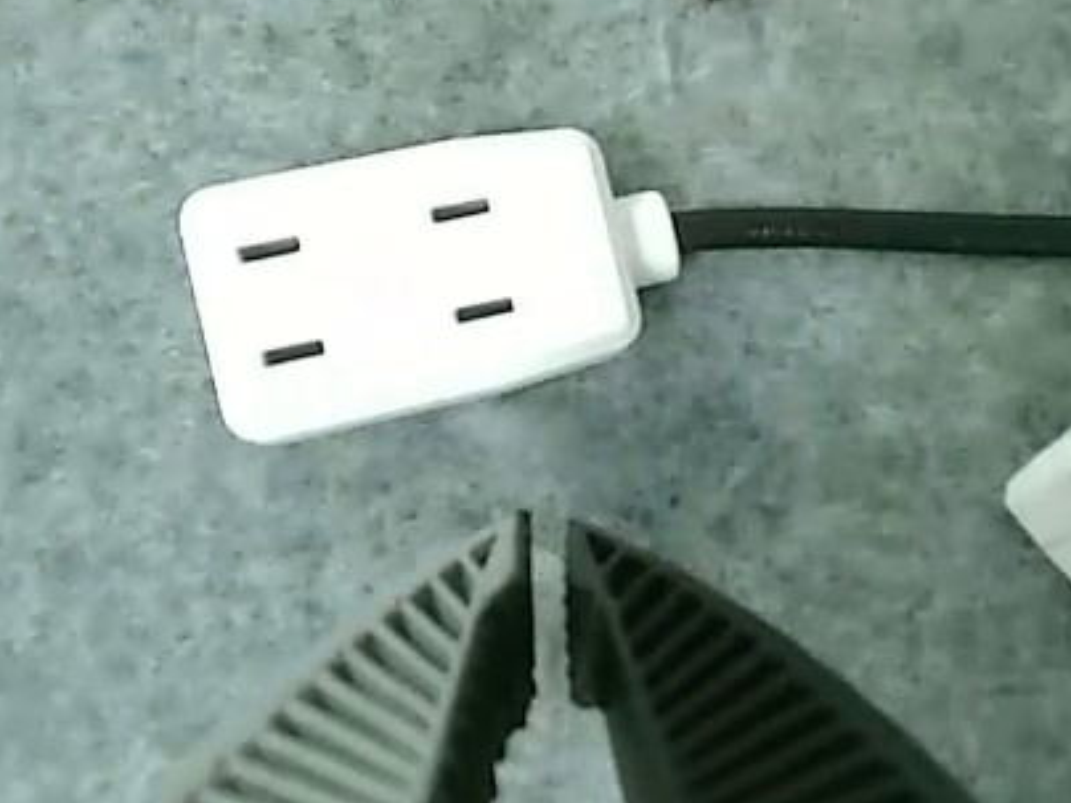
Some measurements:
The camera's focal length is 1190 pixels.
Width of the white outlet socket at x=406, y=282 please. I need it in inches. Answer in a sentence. The physical width of the white outlet socket at x=406, y=282 comes out to 1.2 in.
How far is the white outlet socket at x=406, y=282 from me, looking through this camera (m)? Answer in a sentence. Along the camera's viewing axis, the white outlet socket at x=406, y=282 is 0.137 m out.
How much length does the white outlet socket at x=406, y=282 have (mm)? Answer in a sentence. In the real world, the longest dimension of the white outlet socket at x=406, y=282 is about 56 mm.
